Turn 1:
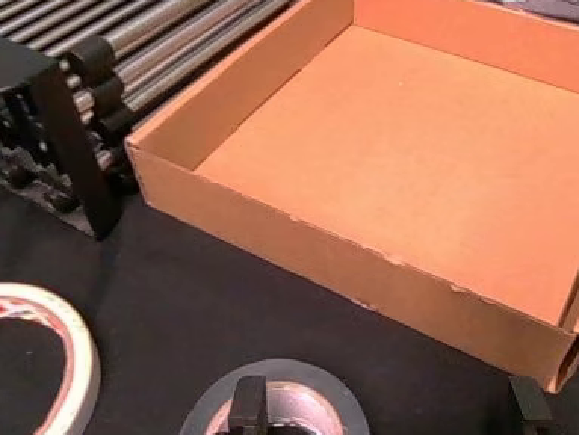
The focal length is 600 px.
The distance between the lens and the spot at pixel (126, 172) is 284mm.
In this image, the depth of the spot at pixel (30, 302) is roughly 249mm.
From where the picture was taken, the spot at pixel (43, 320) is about 250mm away.
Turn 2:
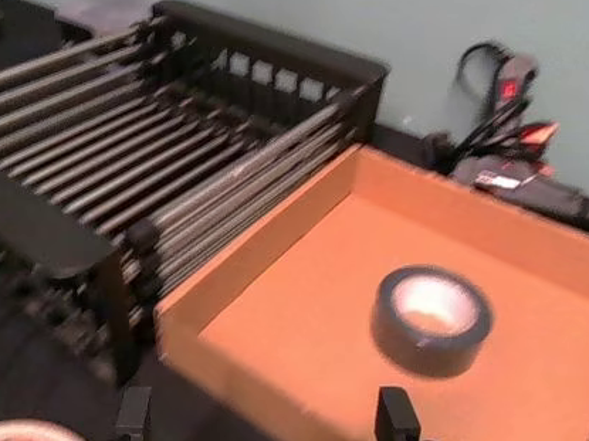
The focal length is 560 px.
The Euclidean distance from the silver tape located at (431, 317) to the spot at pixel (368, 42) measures 267mm.
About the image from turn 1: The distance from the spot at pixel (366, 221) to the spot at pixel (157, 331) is 102mm.
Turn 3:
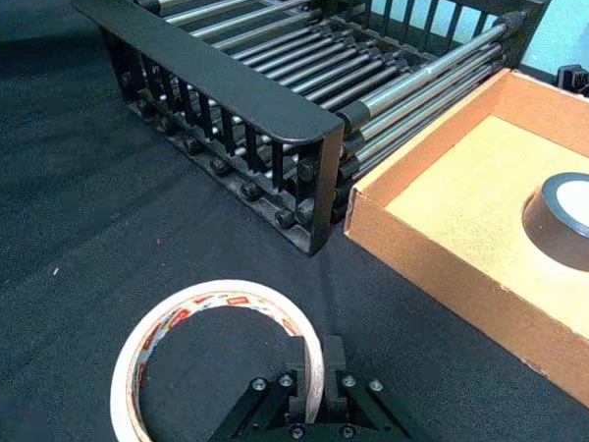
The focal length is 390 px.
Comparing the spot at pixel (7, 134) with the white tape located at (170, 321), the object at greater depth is the spot at pixel (7, 134).
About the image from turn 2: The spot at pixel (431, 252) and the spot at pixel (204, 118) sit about 215mm from each other.
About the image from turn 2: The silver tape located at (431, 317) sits 319mm from the camera.
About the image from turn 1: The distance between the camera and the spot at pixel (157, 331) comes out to 245mm.
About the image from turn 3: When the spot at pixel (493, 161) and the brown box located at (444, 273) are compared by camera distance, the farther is the spot at pixel (493, 161).
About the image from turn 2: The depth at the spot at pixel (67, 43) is 572mm.
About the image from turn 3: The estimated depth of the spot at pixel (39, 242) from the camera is 228mm.
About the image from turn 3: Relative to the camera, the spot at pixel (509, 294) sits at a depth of 167mm.
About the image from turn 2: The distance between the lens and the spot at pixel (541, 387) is 295mm.
